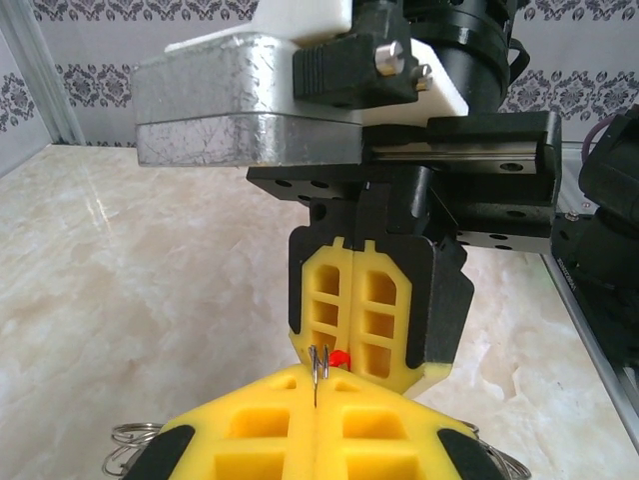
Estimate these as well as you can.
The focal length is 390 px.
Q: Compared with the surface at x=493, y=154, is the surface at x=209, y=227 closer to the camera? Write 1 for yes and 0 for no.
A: 0
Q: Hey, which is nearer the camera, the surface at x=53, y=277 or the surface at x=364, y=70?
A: the surface at x=364, y=70
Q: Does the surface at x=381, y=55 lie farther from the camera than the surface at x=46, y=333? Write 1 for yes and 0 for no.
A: 0
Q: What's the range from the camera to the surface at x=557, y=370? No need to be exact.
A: 30 cm
